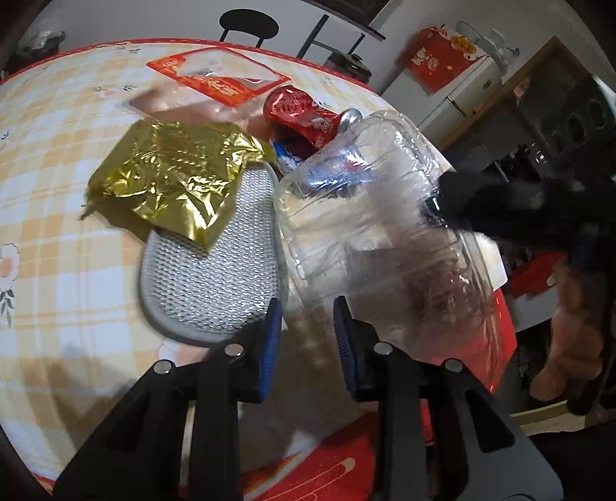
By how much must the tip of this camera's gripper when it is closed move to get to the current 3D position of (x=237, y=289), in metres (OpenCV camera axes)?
(-0.041, -0.010, 0.002)

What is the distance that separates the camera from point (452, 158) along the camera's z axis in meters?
2.55

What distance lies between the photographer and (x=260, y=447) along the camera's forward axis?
0.353 ft

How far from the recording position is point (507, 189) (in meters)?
0.06

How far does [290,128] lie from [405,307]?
0.20 meters

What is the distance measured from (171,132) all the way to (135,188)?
0.05 m

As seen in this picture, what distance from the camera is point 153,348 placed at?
109 mm

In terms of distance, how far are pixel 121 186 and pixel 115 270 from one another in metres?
0.05

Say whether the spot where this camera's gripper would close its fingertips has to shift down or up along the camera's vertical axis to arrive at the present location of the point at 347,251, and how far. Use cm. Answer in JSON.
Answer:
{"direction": "up", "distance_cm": 3.2}

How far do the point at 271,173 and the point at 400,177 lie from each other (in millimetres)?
120

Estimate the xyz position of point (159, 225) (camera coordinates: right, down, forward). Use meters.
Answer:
(-0.090, -0.013, 0.122)

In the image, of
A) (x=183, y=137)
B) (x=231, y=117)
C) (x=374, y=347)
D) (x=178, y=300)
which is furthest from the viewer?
(x=231, y=117)

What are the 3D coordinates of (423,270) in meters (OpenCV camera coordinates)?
(0.053, 0.011, 0.100)

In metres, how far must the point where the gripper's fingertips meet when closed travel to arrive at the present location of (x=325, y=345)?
0.05

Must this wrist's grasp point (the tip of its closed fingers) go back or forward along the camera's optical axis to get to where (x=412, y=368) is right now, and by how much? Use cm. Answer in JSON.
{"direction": "back", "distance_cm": 6.8}

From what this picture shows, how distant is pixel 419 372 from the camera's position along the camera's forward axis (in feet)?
0.21

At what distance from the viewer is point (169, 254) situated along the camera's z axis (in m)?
0.12

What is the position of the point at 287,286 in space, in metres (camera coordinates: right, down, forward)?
(-0.014, 0.026, 0.153)

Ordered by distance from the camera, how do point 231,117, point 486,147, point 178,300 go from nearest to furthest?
point 178,300 → point 231,117 → point 486,147

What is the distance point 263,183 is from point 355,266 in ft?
0.34

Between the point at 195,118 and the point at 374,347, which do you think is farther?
the point at 195,118

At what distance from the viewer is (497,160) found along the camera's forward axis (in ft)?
7.82

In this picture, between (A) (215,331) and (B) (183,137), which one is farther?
(B) (183,137)

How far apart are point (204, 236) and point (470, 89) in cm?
186.7

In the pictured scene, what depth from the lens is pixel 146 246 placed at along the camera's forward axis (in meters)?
0.12

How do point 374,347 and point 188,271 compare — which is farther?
point 188,271

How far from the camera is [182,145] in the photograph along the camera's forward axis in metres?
0.14
